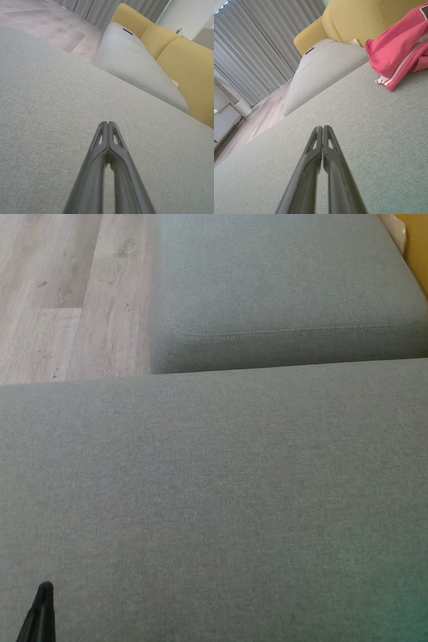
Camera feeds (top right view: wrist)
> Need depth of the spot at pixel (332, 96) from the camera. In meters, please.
~0.393 meters
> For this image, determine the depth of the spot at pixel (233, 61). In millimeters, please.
~3673 millimeters
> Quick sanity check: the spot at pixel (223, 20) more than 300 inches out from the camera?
no
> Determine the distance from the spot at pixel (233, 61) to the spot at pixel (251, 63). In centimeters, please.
~41.2 centimeters
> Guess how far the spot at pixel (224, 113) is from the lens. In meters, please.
~2.735 meters
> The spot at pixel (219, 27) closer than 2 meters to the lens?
no
